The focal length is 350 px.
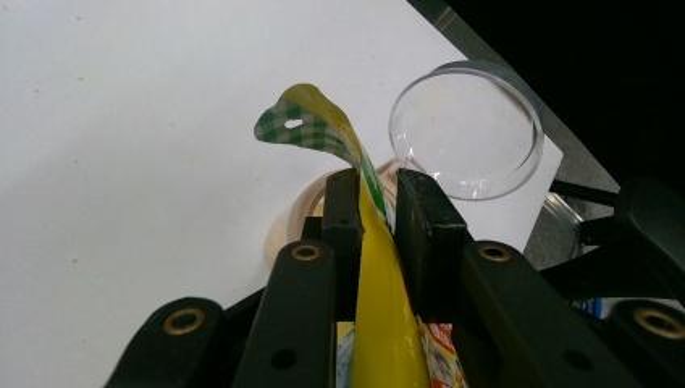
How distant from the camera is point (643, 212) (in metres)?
0.36

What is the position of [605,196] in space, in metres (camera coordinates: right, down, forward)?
(0.938, 0.011, 1.230)

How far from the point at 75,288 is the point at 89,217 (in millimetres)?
47

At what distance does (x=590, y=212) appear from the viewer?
1.43m

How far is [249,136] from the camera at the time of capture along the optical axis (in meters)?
0.29

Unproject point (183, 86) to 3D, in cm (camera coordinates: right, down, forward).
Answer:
(-12.8, -8.7, 28.3)

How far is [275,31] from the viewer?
330mm

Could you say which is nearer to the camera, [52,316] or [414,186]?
[414,186]

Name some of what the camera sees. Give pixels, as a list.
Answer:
- yellow film [380,322]

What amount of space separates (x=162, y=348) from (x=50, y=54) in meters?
0.30

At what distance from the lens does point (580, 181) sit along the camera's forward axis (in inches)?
58.70

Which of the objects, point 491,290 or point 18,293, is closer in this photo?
point 491,290

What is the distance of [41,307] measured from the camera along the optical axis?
0.703ft

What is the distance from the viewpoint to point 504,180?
7.43 inches

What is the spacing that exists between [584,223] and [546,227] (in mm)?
151

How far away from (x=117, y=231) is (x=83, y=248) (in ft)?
0.07

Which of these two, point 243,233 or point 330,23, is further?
point 330,23

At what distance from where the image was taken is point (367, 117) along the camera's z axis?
1.127 ft
